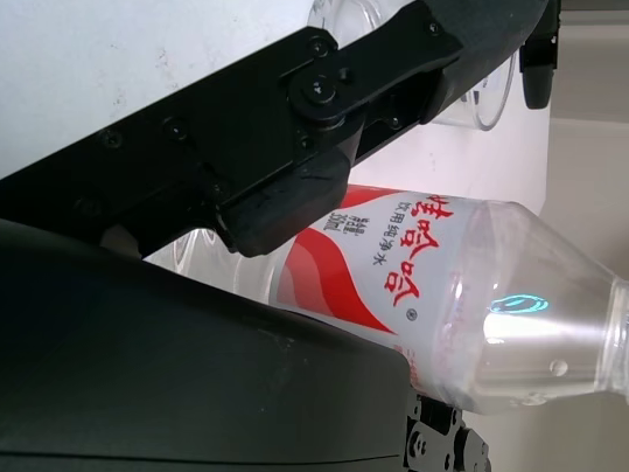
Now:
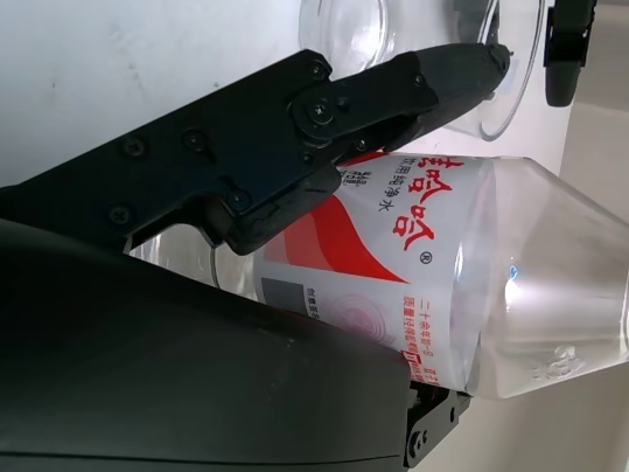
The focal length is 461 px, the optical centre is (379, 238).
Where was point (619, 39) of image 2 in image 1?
[586, 54]
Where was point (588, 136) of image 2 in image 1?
[569, 146]
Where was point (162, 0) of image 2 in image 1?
[198, 29]
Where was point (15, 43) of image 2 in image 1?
[91, 68]
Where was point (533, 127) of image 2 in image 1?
[516, 139]
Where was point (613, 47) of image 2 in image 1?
[581, 62]
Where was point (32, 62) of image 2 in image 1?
[103, 83]
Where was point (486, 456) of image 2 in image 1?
[506, 467]
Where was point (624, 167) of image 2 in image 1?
[607, 172]
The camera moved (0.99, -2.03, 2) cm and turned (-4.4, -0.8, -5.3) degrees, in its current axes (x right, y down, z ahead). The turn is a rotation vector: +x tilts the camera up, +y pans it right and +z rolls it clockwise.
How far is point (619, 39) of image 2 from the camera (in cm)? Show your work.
Match in image 1: (586, 54)
Lens distortion: small
Corrected for the turn = (586, 54) rotated by (4.4, 0.8, 5.3) degrees = (619, 32)
Parallax in y = 32 − 39 = -7 px, too small to triangulate
Depth ≈ 81.7 cm
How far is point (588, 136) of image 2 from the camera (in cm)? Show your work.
Match in image 1: (569, 146)
Lens distortion: small
Corrected for the turn = (569, 146) rotated by (4.4, 0.8, 5.3) degrees = (589, 127)
Parallax in y = 127 − 136 = -9 px, too small to triangulate
Depth ≈ 81.0 cm
